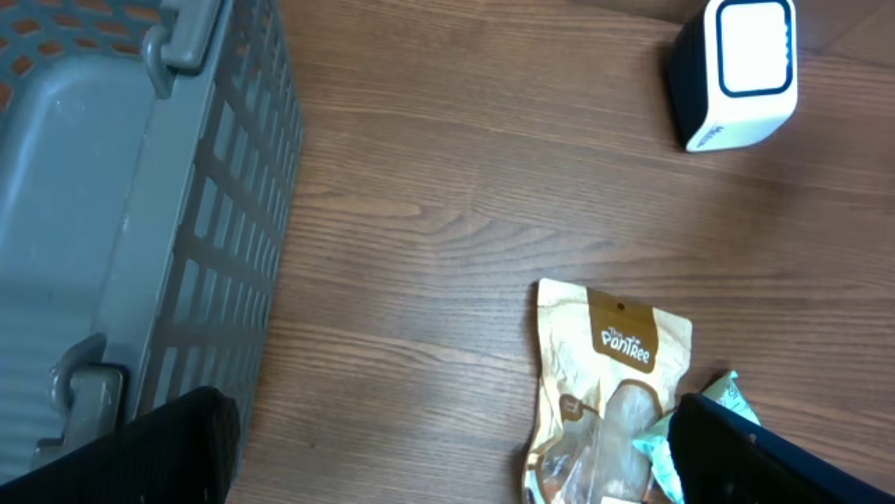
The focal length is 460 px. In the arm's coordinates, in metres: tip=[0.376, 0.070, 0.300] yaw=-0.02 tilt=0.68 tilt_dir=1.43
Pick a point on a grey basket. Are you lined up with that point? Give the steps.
Grey basket: pixel (150, 153)
Where the gripper would land if lowered straight down: (411, 369)
Offset right in the picture ≈ -0.099 m
Offset up in the picture ≈ 0.079 m
Picture right, in the arm's axes = (cos(yaw), sin(yaw)) = (cos(-0.02), sin(-0.02)) = (1.000, -0.020)
Picture up, in the arm's axes = (-sin(yaw), cos(yaw)) = (0.020, 1.000)
Move = offset right * picture right + offset up * picture up = -0.099 * (1.000, -0.020) + 0.079 * (0.020, 1.000) = (-0.097, 0.081) m
New position = tip + move = (0.376, 0.070) + (-0.097, 0.081) = (0.279, 0.151) m
Distance to move = sqrt((-0.097)^2 + 0.081^2) = 0.126 m
Lined up (within 0.02 m)? 0.126 >= 0.02, so no
